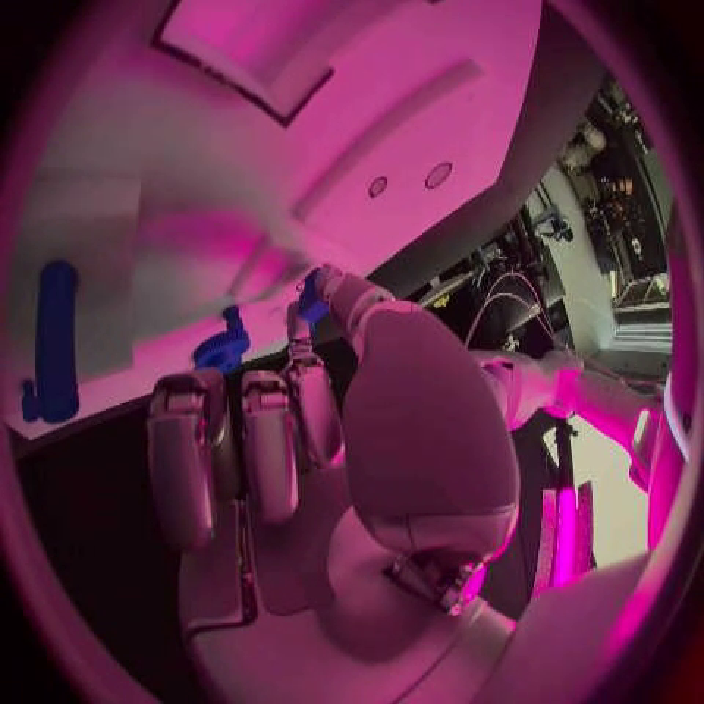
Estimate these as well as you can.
**distance from camera to pixel (279, 217)?
Options: 3.6 in | 1.5 in | 2.3 in**
3.6 in

**Work out how far pixel (214, 198) is from the camera's viewpoint.
Options: 5.1 in | 3.5 in | 2.4 in**
2.4 in

**Estimate how far from the lens pixel (211, 285) is.
Options: 8.0 in | 4.1 in**
4.1 in

**depth of pixel (269, 321)
Options: 4.5 in | 8.0 in | 2.6 in | 1.5 in**
8.0 in

**From the camera, how far is pixel (343, 222)?
Options: 7.4 in | 11.9 in | 4.6 in**
4.6 in

**Tell me if pixel (204, 282) is farther away than pixel (200, 217).
Options: Yes | No**
Yes

**I need the actual distance from pixel (204, 282) to pixel (343, 222), not the on-screen one.
Options: 2.5 in | 3.6 in**
3.6 in

